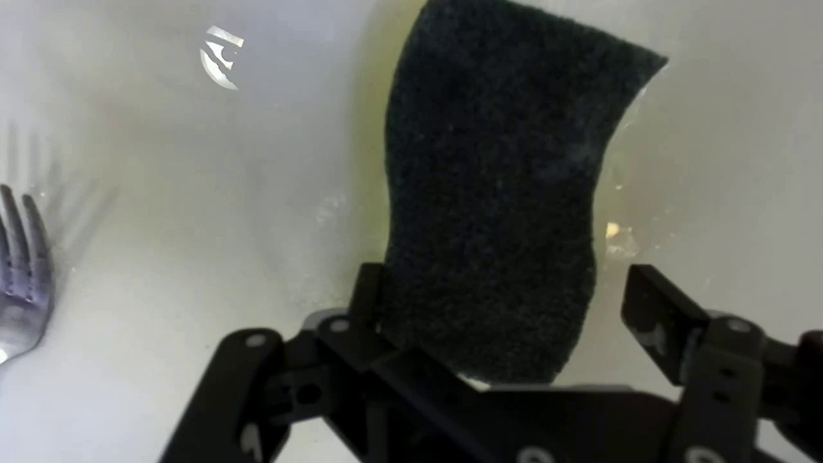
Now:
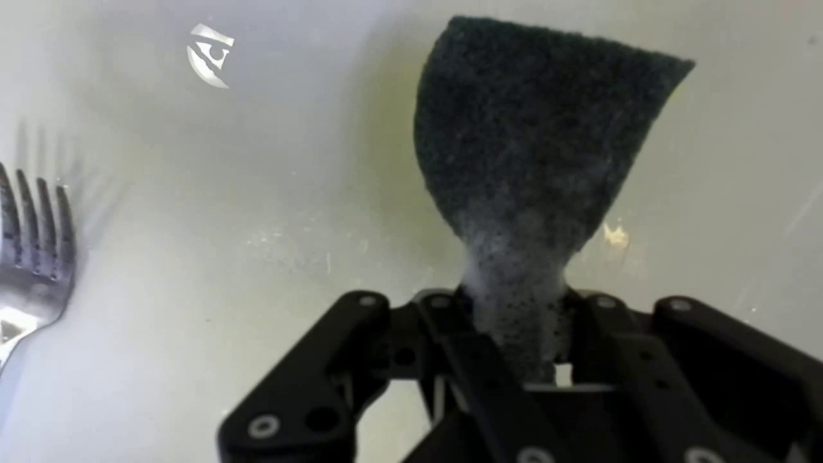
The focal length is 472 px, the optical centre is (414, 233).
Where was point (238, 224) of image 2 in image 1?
[240, 236]
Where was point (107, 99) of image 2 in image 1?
[88, 92]
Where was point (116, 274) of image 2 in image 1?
[101, 294]
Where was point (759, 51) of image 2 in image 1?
out of view
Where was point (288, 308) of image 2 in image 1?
hidden
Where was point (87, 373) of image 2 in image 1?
[70, 407]
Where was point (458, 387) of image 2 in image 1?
on the gripper
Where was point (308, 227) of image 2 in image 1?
[322, 240]
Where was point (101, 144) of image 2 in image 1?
[81, 144]
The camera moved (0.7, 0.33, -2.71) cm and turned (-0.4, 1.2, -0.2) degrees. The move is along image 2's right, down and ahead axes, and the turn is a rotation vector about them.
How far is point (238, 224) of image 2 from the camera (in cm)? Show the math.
Same point in image 1: (240, 236)
Lens distortion: small
Corrected for the turn = (240, 236) rotated by (0.4, -1.2, 0.2) degrees = (229, 232)
Shift in x = 229 - 238 = -9 px, too small to triangulate
Depth by eye ≈ 18.9 cm
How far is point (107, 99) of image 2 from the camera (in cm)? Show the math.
Same point in image 1: (88, 92)
Lens distortion: small
Corrected for the turn = (88, 92) rotated by (0.4, -1.2, 0.2) degrees = (73, 85)
Shift in x = 73 - 107 = -34 px
Pixels from centre = 73 - 414 = -341 px
Depth = (focal length × move right - pixels from centre × move ahead) / shift = (472 × 0.7 - (-341) × (-2.71)) / (-34) = (330.4 - 924.11) / (-34) = -593.71 / (-34) = 17.5 cm
